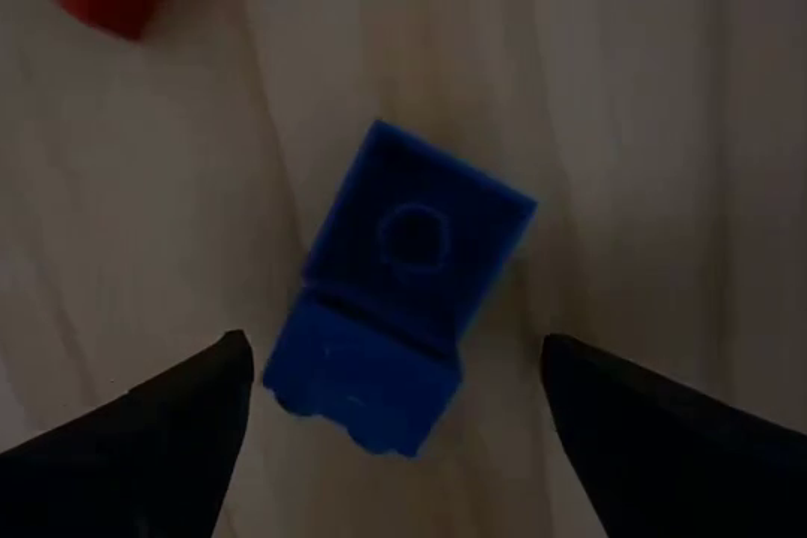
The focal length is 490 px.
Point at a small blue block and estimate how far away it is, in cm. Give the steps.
Location: (426, 223)
Opposite edges: (337, 422), (458, 160)
Size in pixels = √((458 − 337)² + (422 − 160)²) = 289 px
Real size ≈ 5.1 cm
Distance from the camera = focal length × real size / size in pixels = 490 × 5.1 / 289 = 8.6 cm
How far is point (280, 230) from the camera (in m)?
0.11
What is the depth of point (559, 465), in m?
0.12
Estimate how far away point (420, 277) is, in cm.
8.7
